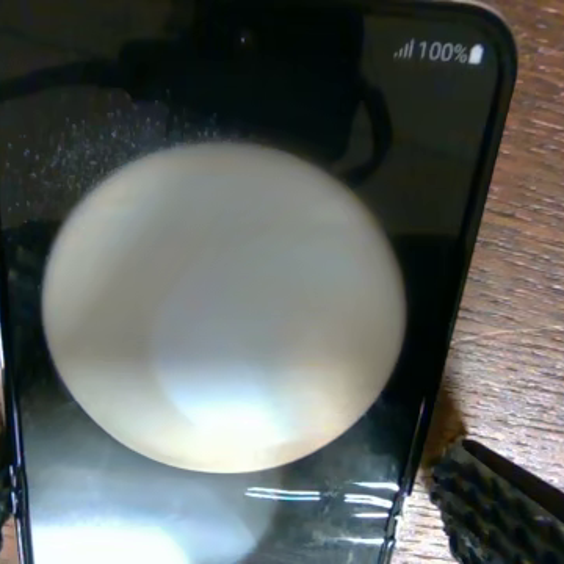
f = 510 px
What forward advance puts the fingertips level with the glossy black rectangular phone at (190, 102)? About 6 millimeters.
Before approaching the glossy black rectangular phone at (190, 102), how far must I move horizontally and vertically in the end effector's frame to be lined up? 6 millimeters left; 63 millimeters up.
